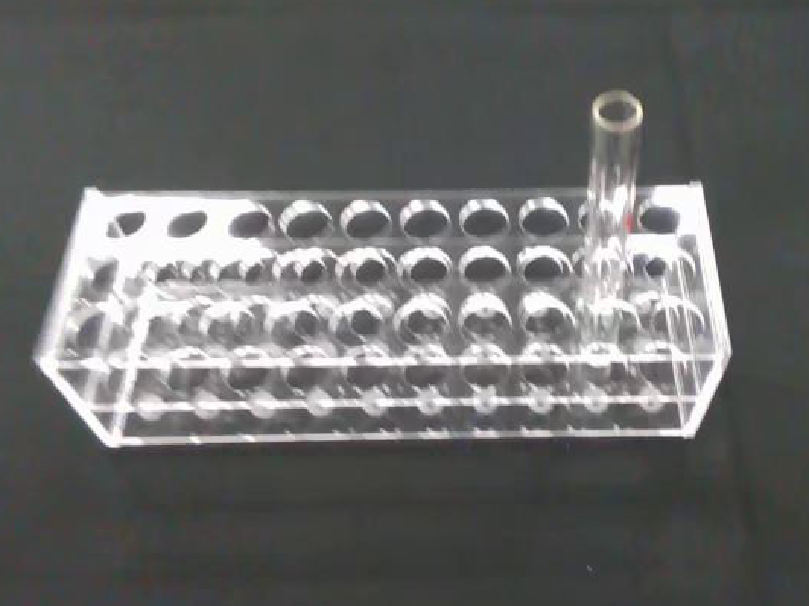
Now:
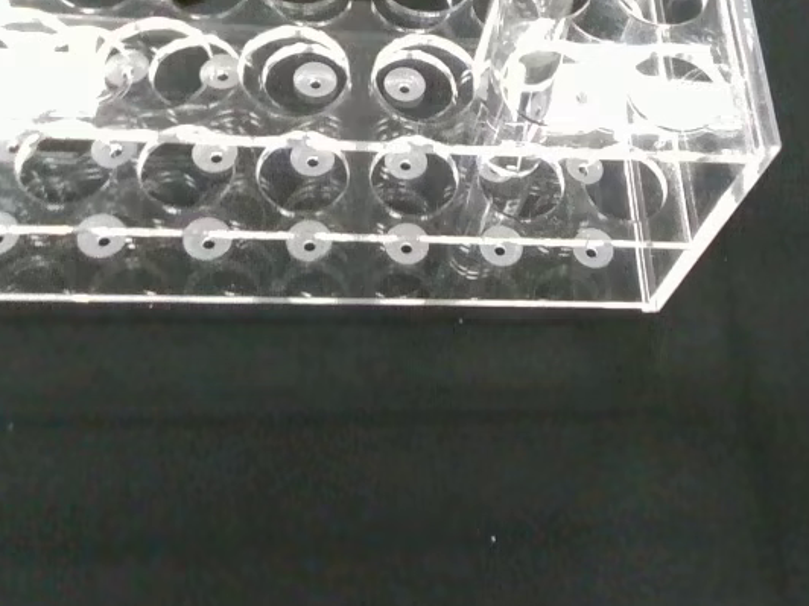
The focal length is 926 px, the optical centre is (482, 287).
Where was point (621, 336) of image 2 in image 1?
[670, 453]
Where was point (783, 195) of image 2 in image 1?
[773, 362]
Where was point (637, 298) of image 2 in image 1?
[680, 428]
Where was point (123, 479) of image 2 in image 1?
[392, 536]
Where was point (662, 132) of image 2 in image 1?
[677, 344]
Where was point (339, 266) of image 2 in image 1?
[502, 416]
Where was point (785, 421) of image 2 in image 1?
[773, 504]
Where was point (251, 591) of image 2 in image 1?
[463, 598]
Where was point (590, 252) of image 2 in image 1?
[649, 403]
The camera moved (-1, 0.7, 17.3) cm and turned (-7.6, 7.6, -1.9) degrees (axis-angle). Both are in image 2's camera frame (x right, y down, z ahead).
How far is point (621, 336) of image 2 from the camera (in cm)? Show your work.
Match in image 1: (670, 453)
Lens distortion: small
Without the rotation = (670, 453) rotated by (7.6, -7.6, 1.9) degrees = (539, 330)
Disparity in x = 539 − 621 = -82 px
Pixels from centre = 539 − 482 = 57 px
Depth = (focal length × move right − pixels from centre × move ahead) ÷ disparity = (926 × (-1) − 57 × 17.3) ÷ (-82) = (-926 − 986.1) ÷ (-82) = -1912.1 ÷ (-82) = 23.3 cm
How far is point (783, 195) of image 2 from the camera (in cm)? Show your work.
Match in image 1: (773, 362)
Lens distortion: small
Without the rotation = (773, 362) rotated by (7.6, -7.6, 1.9) degrees = (642, 246)
Disparity in x = 642 − 783 = -141 px
Pixels from centre = 642 − 482 = 160 px
Depth = (focal length × move right − pixels from centre × move ahead) ÷ disparity = (926 × (-1) − 160 × 17.3) ÷ (-141) = (-926 − 2768) ÷ (-141) = -3694 ÷ (-141) = 26.2 cm
